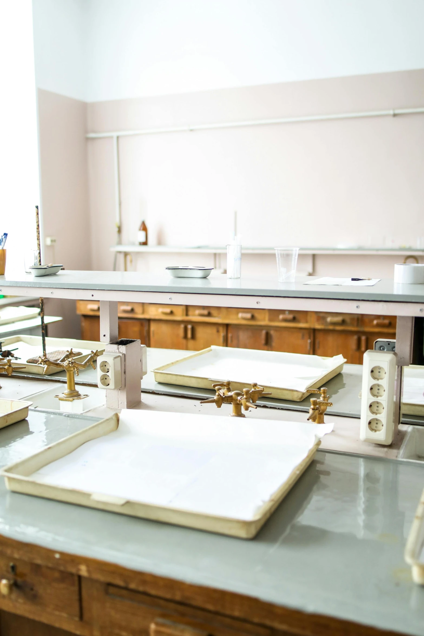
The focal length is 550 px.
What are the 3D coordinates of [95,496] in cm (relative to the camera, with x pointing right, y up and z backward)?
(-20, -31, -95)

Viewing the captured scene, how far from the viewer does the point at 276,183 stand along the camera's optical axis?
4.30 m

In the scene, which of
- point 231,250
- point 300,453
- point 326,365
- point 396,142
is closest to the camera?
point 300,453

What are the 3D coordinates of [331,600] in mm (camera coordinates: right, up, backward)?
(157, -371, -724)

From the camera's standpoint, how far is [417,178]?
3939 millimetres

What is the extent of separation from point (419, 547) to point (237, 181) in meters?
3.87

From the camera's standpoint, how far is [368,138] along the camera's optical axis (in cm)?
402

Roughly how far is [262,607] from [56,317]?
9.24 ft

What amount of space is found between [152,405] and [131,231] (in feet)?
11.0

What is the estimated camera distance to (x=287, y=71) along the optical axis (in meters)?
4.18

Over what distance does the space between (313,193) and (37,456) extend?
3.53 meters

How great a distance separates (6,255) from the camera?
180 cm

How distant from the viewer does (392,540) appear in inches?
34.6

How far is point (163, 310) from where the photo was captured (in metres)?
4.11

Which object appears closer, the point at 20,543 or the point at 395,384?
the point at 20,543

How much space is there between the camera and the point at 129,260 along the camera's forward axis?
15.9ft

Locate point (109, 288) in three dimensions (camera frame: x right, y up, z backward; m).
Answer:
(-0.27, 0.08, -1.43)

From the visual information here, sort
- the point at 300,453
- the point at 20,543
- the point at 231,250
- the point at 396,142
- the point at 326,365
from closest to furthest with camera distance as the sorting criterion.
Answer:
the point at 20,543 < the point at 300,453 < the point at 231,250 < the point at 326,365 < the point at 396,142

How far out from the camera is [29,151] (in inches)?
169

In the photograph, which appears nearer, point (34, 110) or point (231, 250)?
point (231, 250)

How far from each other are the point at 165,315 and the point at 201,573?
133 inches

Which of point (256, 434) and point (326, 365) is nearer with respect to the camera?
point (256, 434)

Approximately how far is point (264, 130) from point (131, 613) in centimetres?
397
